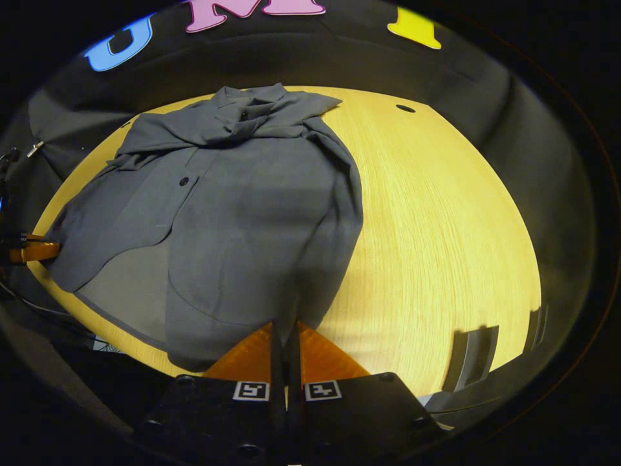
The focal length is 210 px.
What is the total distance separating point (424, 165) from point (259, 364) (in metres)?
0.340

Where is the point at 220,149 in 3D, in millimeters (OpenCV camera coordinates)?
(-136, -151, 281)

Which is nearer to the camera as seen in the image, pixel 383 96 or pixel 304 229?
pixel 304 229

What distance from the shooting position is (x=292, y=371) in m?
0.080

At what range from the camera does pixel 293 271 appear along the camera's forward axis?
0.563 feet

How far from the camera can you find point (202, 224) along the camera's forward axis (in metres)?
0.197

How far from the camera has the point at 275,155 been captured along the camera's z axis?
270 mm

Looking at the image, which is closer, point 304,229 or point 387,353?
point 387,353

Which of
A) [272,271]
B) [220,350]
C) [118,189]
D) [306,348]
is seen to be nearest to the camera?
[306,348]

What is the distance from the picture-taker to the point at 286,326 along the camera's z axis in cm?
14.0

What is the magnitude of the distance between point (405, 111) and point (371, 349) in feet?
1.884

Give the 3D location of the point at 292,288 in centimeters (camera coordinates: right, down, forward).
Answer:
(-1.4, 5.1, 16.3)

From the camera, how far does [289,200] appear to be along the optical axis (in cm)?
21.7

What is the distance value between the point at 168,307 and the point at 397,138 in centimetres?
42.9

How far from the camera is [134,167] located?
0.870 feet

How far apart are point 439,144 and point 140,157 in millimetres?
592

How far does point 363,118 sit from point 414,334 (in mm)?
416

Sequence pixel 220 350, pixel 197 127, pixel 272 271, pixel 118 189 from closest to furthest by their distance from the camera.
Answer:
1. pixel 220 350
2. pixel 272 271
3. pixel 118 189
4. pixel 197 127

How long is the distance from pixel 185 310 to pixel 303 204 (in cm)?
16.4

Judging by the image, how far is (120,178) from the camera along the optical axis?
0.254 m

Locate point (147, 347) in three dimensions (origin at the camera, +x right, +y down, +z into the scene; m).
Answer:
(-0.143, 0.120, 0.116)

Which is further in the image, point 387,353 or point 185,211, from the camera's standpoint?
point 185,211

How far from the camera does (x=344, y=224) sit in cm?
20.0
